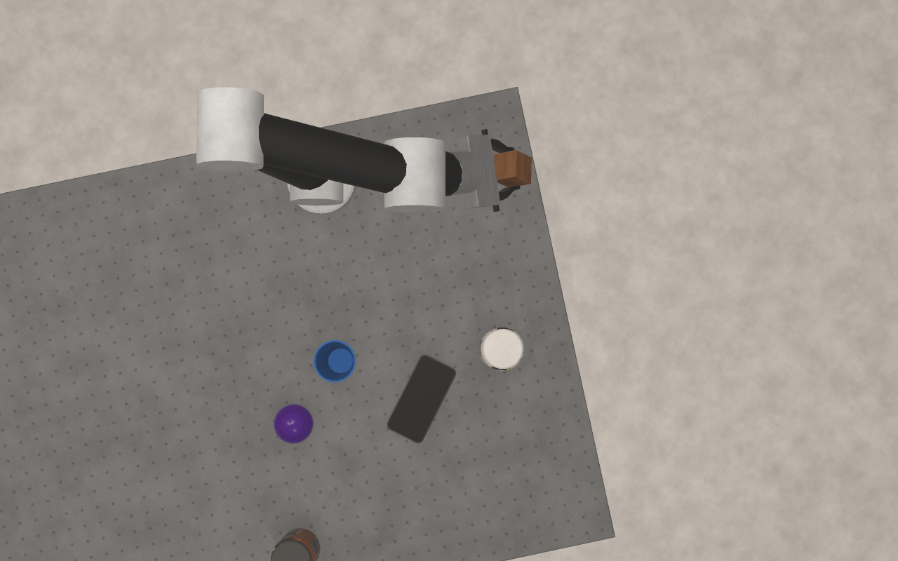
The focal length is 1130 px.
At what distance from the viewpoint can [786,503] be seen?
265.1 cm

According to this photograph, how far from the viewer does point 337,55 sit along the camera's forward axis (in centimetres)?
271.4

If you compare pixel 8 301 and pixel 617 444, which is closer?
pixel 8 301

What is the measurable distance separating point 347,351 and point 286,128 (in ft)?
1.782

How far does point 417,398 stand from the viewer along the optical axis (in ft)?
6.355

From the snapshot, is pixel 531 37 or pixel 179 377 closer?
pixel 179 377

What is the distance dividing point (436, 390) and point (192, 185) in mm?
552

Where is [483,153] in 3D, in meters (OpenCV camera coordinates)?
(0.054, -0.196, 1.753)

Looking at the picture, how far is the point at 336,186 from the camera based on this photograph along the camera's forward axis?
1843 mm

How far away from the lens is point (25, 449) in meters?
1.937

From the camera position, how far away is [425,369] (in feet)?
6.366

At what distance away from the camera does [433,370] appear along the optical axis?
1940mm

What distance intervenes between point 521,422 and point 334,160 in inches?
25.06

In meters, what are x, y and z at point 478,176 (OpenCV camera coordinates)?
(0.045, -0.157, 1.705)

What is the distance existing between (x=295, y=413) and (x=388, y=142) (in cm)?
52.6

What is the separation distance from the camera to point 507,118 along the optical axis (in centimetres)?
197.7

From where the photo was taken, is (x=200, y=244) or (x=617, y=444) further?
(x=617, y=444)
